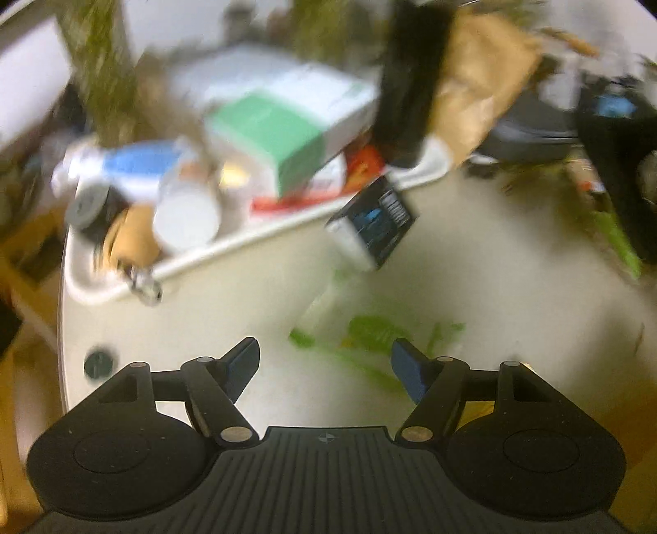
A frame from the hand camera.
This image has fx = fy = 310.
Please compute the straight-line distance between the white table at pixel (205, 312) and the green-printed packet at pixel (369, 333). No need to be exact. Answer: 5 in
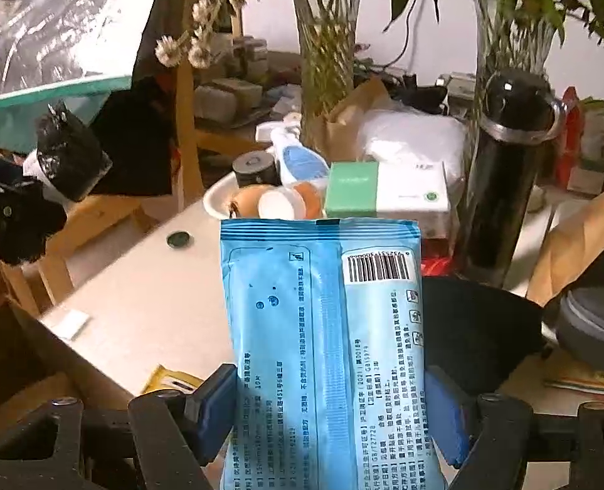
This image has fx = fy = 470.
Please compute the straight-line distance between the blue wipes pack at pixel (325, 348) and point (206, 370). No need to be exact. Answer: 13 in
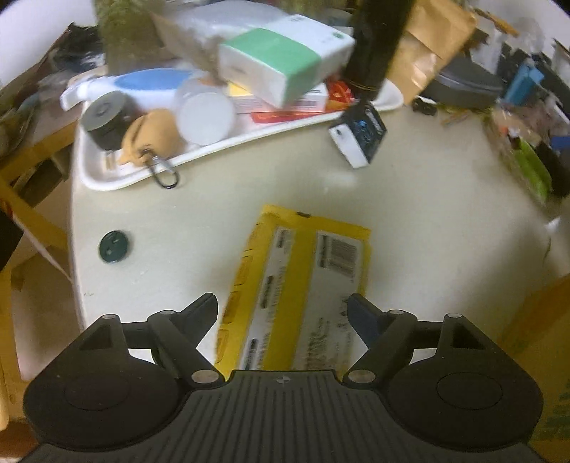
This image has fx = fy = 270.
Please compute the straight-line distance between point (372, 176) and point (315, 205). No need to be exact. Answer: 3 in
